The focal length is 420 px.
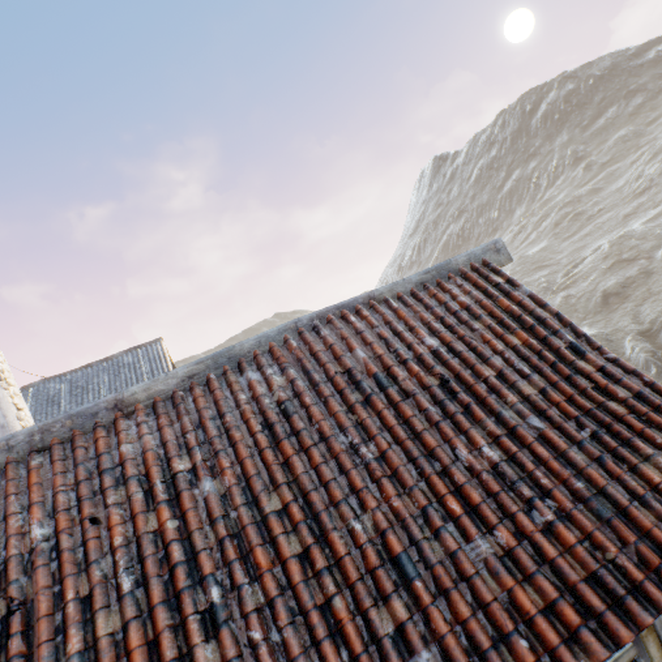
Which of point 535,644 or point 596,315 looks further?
point 596,315

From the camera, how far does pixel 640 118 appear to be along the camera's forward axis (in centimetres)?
6886

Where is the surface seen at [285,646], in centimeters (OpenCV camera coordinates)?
(-32, 224, 291)

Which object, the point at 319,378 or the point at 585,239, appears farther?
the point at 585,239

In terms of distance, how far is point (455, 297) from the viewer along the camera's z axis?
5.47m

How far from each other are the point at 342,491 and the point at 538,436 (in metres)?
1.96

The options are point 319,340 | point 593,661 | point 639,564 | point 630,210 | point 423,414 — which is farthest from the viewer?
point 630,210

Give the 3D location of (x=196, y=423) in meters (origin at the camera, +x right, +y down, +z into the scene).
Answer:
(-1.39, 0.97, 4.28)

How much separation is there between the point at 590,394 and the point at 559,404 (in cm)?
37

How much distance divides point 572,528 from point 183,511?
3268 millimetres

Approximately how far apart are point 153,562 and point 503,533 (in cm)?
284

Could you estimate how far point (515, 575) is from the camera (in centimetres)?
319

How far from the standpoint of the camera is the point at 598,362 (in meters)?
4.56

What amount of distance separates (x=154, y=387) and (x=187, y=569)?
1950 mm

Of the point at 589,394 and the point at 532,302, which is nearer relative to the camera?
the point at 589,394

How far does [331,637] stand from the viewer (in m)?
2.93

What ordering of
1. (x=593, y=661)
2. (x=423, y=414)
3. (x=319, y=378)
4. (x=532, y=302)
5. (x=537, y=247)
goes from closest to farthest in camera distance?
(x=593, y=661)
(x=423, y=414)
(x=319, y=378)
(x=532, y=302)
(x=537, y=247)

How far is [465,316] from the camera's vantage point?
518cm

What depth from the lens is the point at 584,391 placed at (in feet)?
14.3

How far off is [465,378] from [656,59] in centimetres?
10213

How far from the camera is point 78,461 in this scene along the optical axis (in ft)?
13.0

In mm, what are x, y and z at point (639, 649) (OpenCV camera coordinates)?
(2440, 2534, 3316)

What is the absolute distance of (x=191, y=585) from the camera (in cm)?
322
